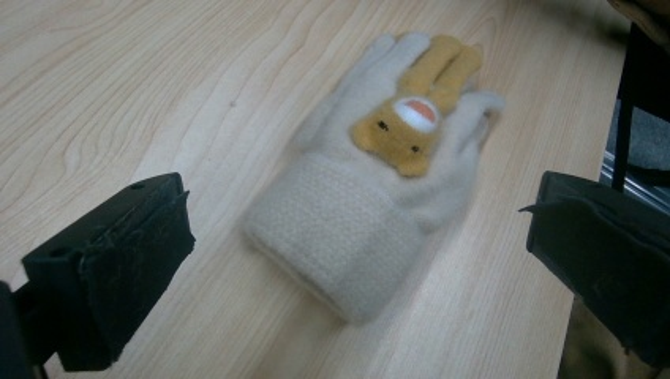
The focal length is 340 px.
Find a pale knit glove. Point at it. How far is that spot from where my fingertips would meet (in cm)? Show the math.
Where the fingertips would meet: at (366, 209), depth ≈ 11.2 cm
Pale knit glove: at (343, 218), depth ≈ 15.3 cm
Ahead = object depth − fingertip depth = 15.3 − 11.2 = 4.1 cm
Right of the fingertips ≈ -0.6 cm
Down from the fingertips ≈ 0.7 cm
Straight-line distance = √(ahead² + right² + down²) = √(4.1² + (-0.6)² + 0.7²) = 4.2 cm
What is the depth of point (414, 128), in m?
0.156
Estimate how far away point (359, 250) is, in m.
0.151
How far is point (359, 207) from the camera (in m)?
0.155
